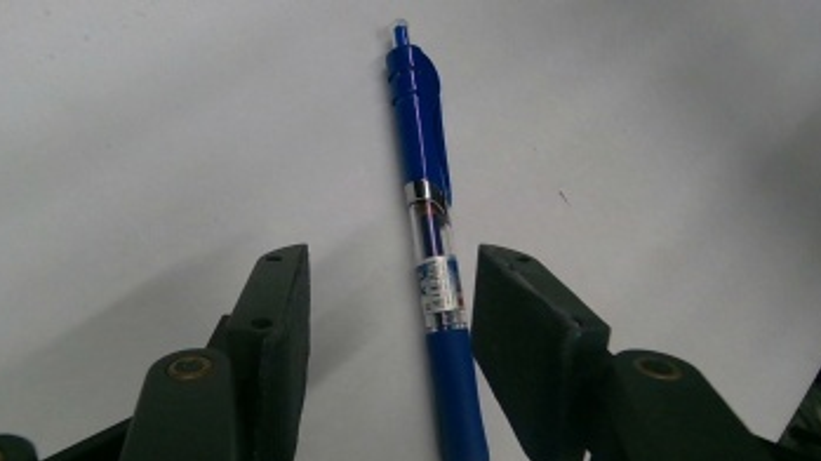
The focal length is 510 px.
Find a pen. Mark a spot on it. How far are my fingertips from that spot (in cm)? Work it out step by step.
Where the fingertips would meet: at (403, 291), depth ≈ 11.2 cm
Pen: at (415, 81), depth ≈ 15.6 cm
Ahead = object depth - fingertip depth = 15.6 - 11.2 = 4.4 cm
Right of the fingertips ≈ 0.8 cm
Down from the fingertips ≈ -6.4 cm
Straight-line distance = √(ahead² + right² + down²) = √(4.4² + 0.8² + (-6.4)²) = 7.8 cm
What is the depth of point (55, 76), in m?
0.13
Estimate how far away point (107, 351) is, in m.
0.12
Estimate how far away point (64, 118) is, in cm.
12.9
